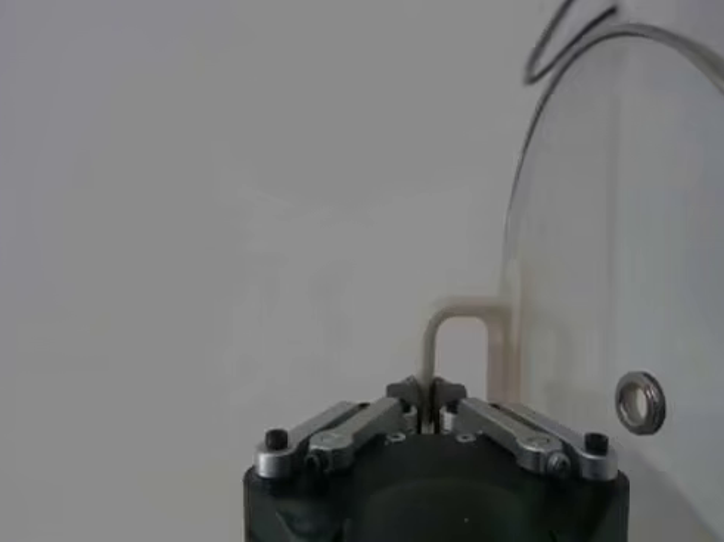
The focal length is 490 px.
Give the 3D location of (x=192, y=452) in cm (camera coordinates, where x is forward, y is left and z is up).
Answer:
(61.9, 21.1, -22.8)

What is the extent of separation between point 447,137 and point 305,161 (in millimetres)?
162

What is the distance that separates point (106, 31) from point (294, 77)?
0.230 m

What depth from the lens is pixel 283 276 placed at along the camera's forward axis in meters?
0.578

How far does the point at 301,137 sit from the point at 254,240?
0.131m

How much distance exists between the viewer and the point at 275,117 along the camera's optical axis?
561mm

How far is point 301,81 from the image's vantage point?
55.2 cm

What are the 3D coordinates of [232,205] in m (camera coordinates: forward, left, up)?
(0.578, 0.150, 0.076)

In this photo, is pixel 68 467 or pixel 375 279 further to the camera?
pixel 68 467

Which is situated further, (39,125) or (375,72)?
(39,125)

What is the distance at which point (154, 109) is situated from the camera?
58.3cm

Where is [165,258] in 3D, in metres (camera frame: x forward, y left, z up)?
(0.598, 0.233, 0.015)

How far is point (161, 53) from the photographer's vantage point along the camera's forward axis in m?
0.575

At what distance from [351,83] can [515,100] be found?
0.182 m

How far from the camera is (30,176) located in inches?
24.13

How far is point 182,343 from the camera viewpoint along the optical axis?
1.990 ft

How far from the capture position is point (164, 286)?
60.2 cm

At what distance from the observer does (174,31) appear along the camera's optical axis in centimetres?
57.0

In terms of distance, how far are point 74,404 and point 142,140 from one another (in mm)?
343

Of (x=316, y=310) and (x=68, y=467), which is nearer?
(x=316, y=310)

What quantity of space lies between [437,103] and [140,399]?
1.663 ft
